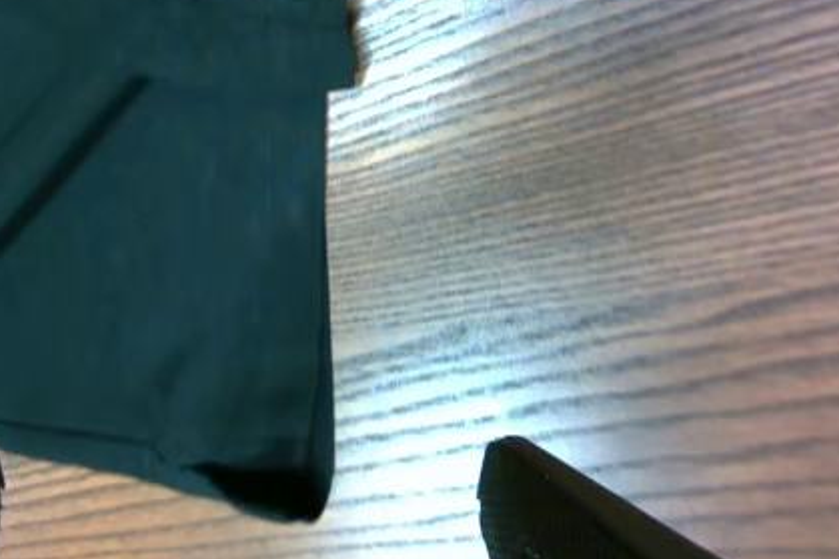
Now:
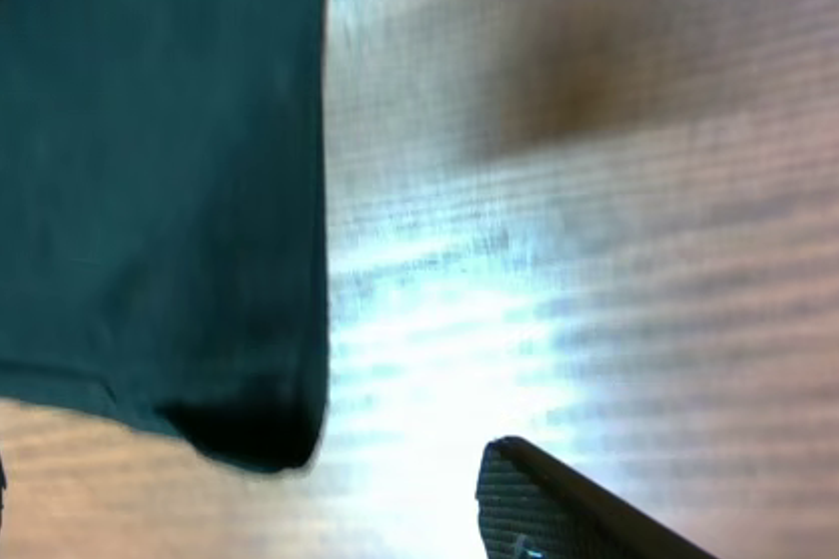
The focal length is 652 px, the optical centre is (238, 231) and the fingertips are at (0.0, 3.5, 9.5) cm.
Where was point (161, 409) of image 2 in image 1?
[199, 467]
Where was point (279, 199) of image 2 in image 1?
[294, 300]
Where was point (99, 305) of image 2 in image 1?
[151, 384]
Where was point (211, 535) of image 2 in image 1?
out of view
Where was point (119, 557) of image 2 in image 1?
out of view
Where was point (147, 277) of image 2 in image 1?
[190, 362]
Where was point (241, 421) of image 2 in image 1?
[264, 475]
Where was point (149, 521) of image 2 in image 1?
out of view
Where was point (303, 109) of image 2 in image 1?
[311, 232]
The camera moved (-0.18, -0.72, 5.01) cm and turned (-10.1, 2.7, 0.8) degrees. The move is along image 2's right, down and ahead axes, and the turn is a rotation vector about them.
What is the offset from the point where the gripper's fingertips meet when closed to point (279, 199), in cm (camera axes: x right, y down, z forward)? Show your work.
Match in image 1: (294, 300)
Lens distortion: small
Corrected for the turn = (294, 300) rotated by (10.1, -2.7, -0.8) degrees = (263, 184)
Shift in x = 263 − 279 = -16 px
Pixels from centre = 263 − 238 = 25 px
Depth = (focal length × move right − pixels from centre × move ahead) / shift = (652 × (-0.18) − 25 × 5.01) / (-16) = (-117.36 − 125.25) / (-16) = -242.61 / (-16) = 15.2 cm
Right of the camera = (x − centre x) × depth / focal length = (279 − 238) × 15.2 / 652 = 1.0 cm
Down from the camera = (y − centre y) × depth / focal length = (199 − 231) × 15.2 / 652 = -0.7 cm
From the fingertips = (right, down, depth) − fingertips = (1.0, -0.7, 15.2) − (0.0, 3.5, 9.5) = (1.0, -4.2, 5.7) cm
Between the fingers? no
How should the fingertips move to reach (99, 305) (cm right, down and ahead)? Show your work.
Match in image 1: (151, 384)
Lens distortion: small
Corrected for the turn = (151, 384) rotated by (10.1, -2.7, -0.8) degrees = (123, 268)
Shift in y = 268 − 305 = -37 px
Pixels from centre = 268 − 231 = 37 px
Depth = (focal length × move down − pixels from centre × move ahead) / shift = (652 × (-0.72) − 37 × 5.01) / (-37) = (-469.44 − 185.37) / (-37) = -654.81 / (-37) = 17.7 cm
Right of the camera = (x − centre x) × depth / focal length = (99 − 238) × 17.7 / 652 = -3.8 cm
Down from the camera = (y − centre y) × depth / focal length = (305 − 231) × 17.7 / 652 = 2.0 cm
From the fingertips = (right, down, depth) − fingertips = (-3.8, 2.0, 17.7) − (0.0, 3.5, 9.5) = (-3.8, -1.5, 8.2) cm
Between the fingers? no
